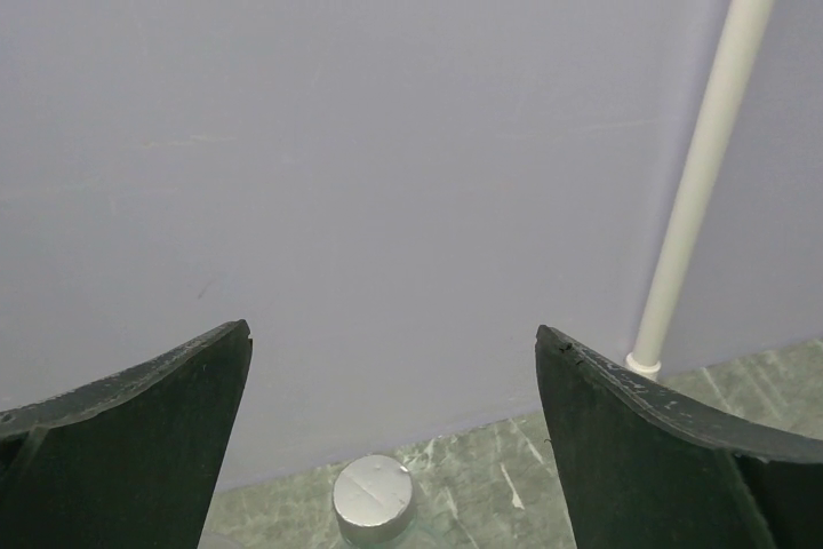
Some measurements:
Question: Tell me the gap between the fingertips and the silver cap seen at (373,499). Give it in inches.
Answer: The gap is 3 inches.

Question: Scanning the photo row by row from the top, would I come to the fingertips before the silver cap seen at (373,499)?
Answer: Yes.

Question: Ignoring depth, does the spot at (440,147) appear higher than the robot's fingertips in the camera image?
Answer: Yes.

